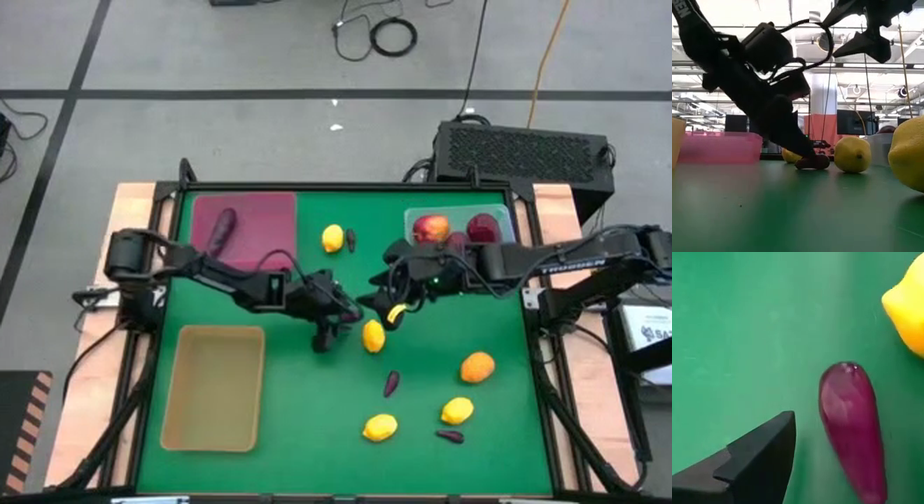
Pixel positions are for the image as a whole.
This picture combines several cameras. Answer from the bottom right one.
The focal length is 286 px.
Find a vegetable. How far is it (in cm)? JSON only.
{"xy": [854, 430], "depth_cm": 10.9}
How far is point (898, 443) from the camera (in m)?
0.12
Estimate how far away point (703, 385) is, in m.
0.14
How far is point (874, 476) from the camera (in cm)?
10.7
